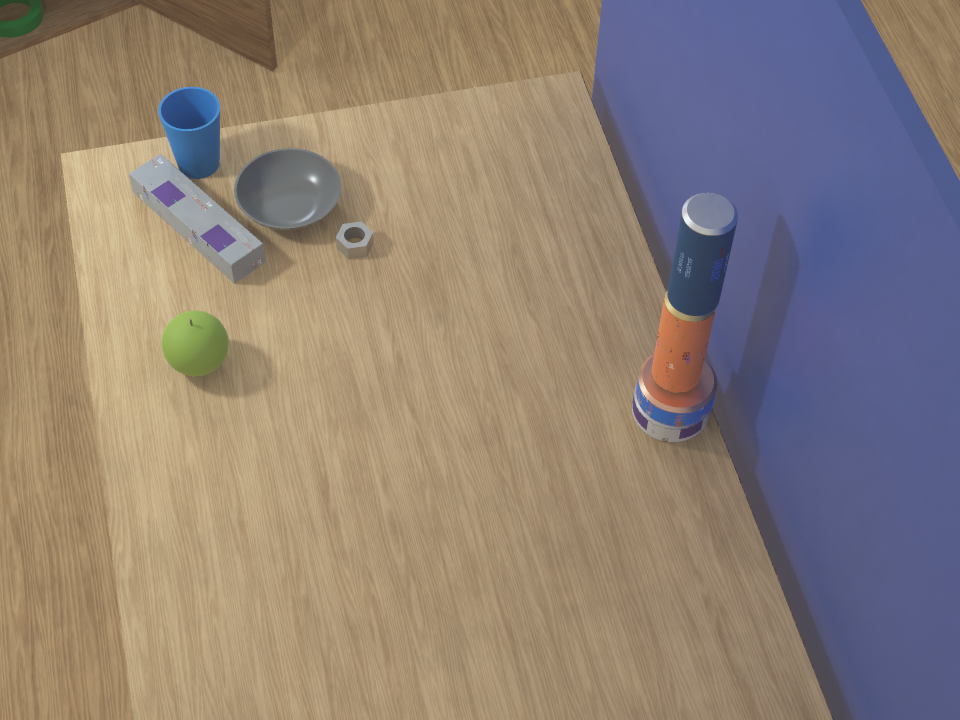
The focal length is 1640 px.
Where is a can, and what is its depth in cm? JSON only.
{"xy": [680, 349], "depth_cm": 168.3}
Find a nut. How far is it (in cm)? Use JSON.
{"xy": [351, 233], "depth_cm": 195.0}
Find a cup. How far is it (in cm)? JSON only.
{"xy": [192, 130], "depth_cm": 192.5}
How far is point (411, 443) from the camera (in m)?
1.790
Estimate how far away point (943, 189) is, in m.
1.229
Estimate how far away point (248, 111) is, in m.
2.969
